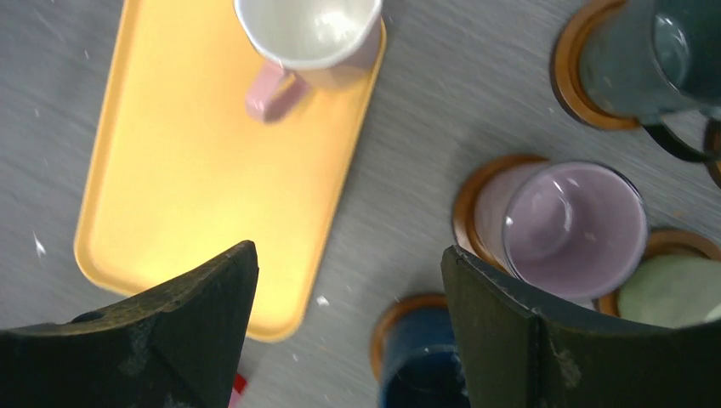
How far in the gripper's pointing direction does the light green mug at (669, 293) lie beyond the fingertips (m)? I'd say 0.038 meters.
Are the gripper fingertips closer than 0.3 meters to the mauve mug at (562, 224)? yes
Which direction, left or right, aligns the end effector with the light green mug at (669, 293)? Right for the light green mug at (669, 293).
